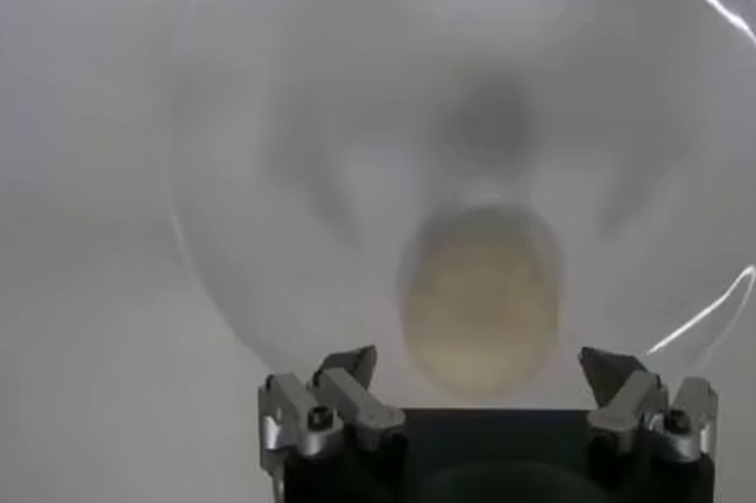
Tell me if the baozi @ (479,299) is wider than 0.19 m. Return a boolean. False
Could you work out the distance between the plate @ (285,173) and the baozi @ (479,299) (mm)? 118 mm.
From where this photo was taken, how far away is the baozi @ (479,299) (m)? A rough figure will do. 0.28 m.
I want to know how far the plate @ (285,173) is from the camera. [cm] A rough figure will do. 27 cm.
